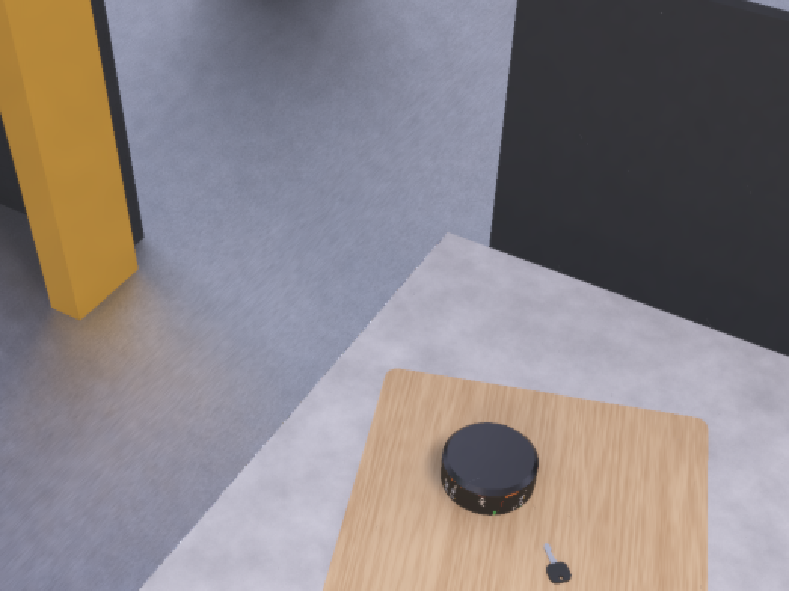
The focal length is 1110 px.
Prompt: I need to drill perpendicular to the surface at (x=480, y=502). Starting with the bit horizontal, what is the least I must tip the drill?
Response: 1°.

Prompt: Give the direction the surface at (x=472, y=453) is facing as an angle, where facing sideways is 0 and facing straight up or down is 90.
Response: 90°.

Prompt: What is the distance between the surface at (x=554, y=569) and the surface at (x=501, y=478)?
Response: 9 cm.

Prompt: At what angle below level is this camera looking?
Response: 42°.

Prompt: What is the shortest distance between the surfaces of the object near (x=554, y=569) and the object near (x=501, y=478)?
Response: 4 cm.

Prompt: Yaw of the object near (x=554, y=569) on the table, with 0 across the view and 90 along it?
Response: 75°.

